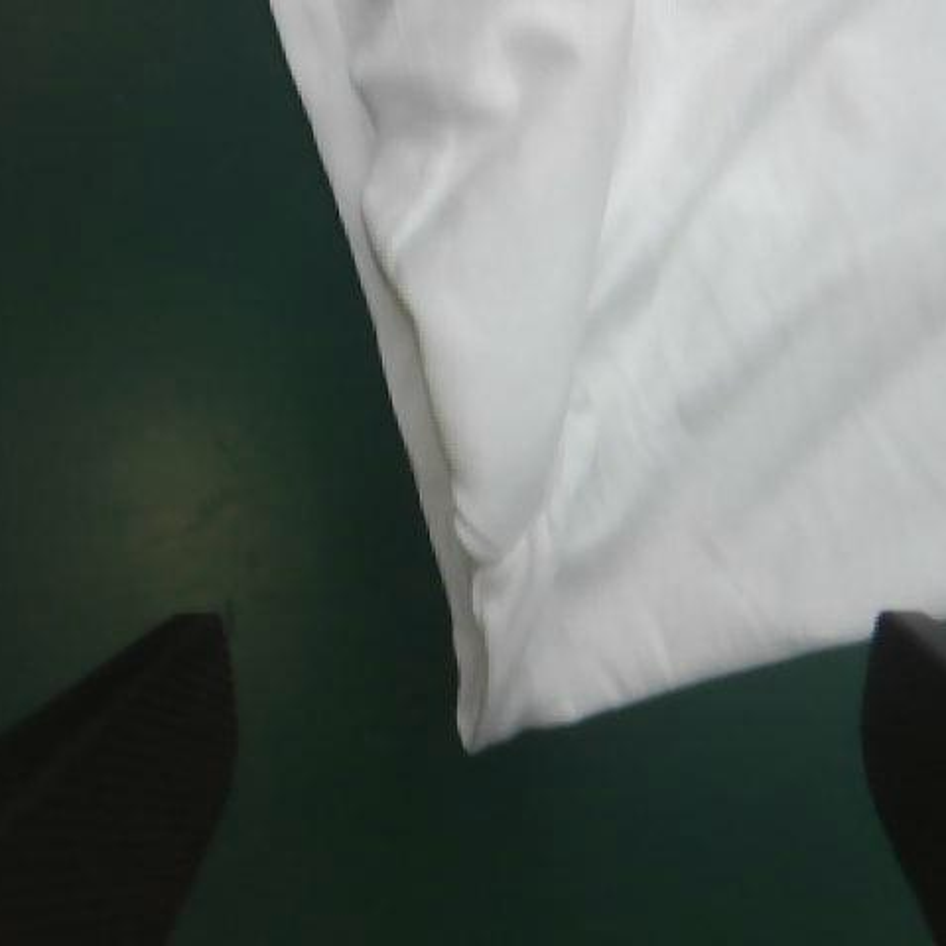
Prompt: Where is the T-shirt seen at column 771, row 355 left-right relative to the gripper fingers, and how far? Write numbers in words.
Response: right five centimetres

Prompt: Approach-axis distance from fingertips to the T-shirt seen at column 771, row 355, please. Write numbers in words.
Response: eleven centimetres

